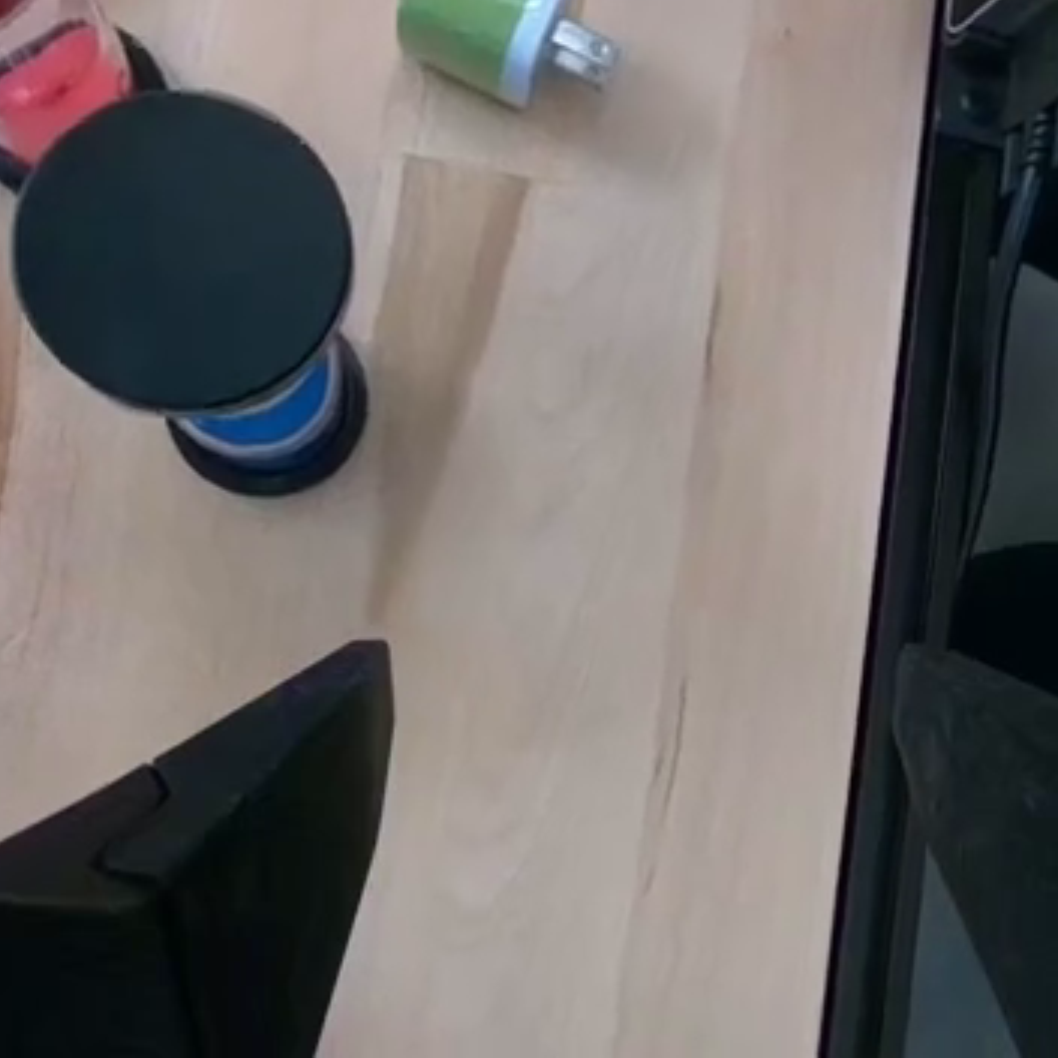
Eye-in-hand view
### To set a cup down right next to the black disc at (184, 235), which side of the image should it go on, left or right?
Left.

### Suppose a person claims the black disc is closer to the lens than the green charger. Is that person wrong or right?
Right.

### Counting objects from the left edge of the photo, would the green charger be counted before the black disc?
No.

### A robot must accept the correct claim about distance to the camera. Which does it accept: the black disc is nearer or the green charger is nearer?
The black disc is nearer.

